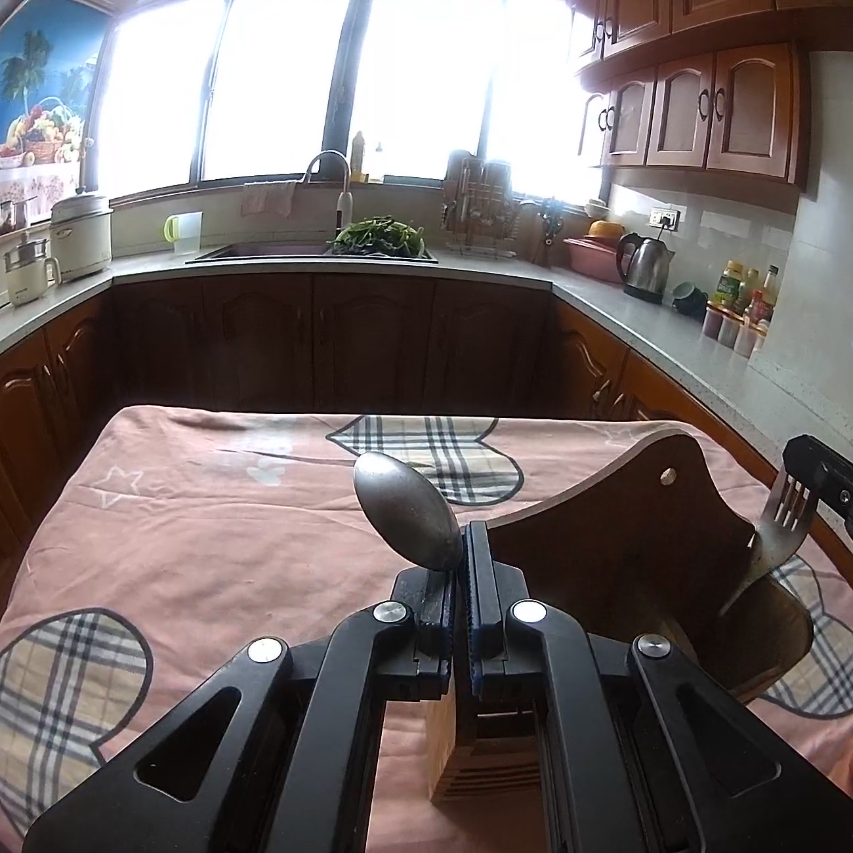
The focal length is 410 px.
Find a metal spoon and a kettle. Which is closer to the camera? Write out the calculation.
Metal spoon: pixel (407, 510), depth ≈ 9.4 cm
Kettle: pixel (644, 279), depth ≈ 121.4 cm
Compare the depths: 9.4 < 121.4
Answer: metal spoon
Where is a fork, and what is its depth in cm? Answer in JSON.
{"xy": [789, 510], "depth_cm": 12.7}
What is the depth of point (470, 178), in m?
1.283
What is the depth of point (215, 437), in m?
0.370
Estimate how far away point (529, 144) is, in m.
1.543
